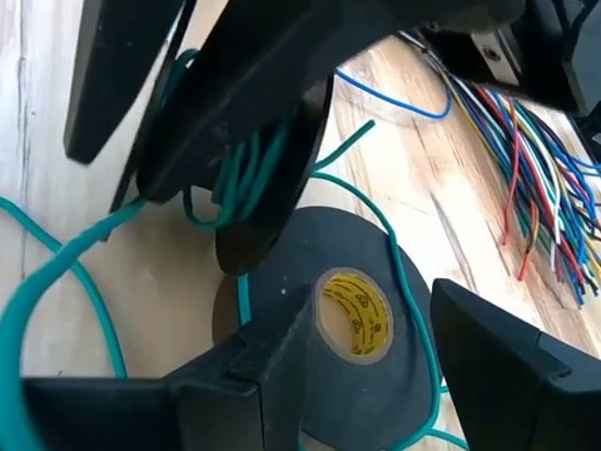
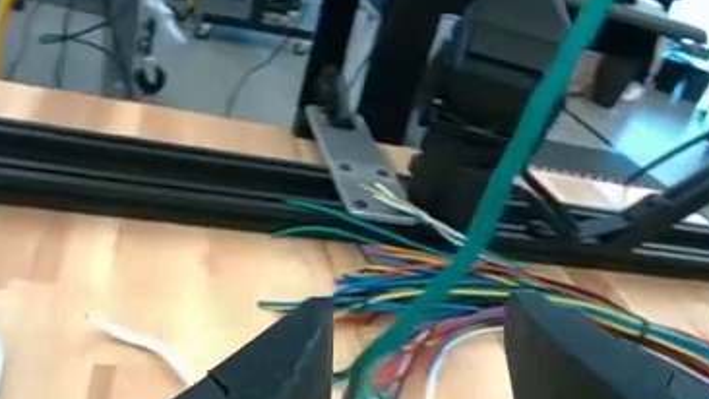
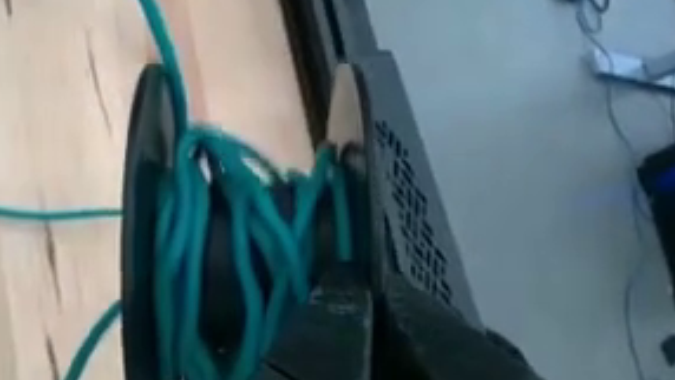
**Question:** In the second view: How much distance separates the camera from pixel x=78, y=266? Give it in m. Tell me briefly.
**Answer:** I'd estimate 0.330 metres.

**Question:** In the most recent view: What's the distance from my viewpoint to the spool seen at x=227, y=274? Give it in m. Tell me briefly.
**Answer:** Looks like 0.118 metres.

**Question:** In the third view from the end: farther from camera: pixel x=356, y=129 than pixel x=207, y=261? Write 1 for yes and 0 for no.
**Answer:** 1

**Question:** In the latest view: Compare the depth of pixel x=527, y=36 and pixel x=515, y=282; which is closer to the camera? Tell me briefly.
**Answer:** Pixel x=515, y=282 is closest.

